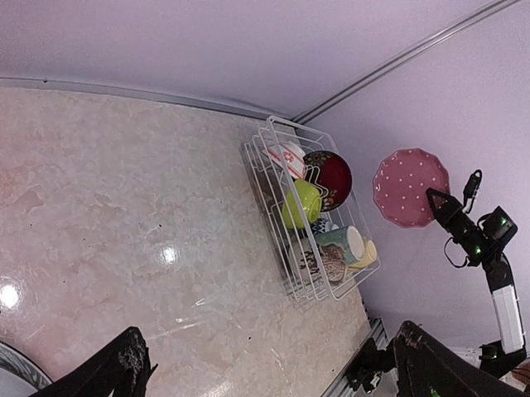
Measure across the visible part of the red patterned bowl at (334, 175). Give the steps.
Physical span: about 15.0 cm
Opposite edges: (316, 151), (342, 202)
Span in pixels = sqrt((342 - 316)^2 + (202 - 151)^2) = 57 px
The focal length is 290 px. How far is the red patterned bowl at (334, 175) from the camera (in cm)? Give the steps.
Distance from the camera = focal length * physical span / span in pixels = 290 * 15.0 / 57 = 76.3 cm
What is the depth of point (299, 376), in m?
0.522
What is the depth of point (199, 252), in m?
0.477
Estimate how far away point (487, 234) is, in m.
0.484
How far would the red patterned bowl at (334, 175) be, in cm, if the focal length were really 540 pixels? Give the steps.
Distance from the camera = focal length * physical span / span in pixels = 540 * 15.0 / 57 = 142.1 cm
